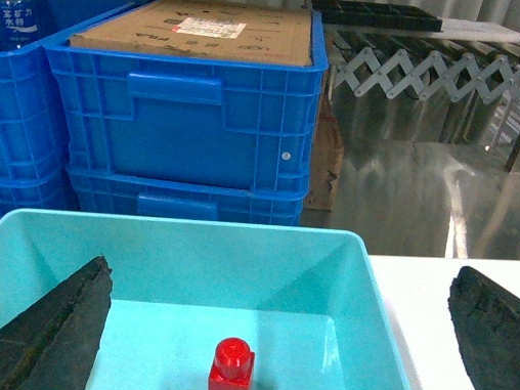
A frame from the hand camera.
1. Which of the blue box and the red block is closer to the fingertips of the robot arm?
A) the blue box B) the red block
B)
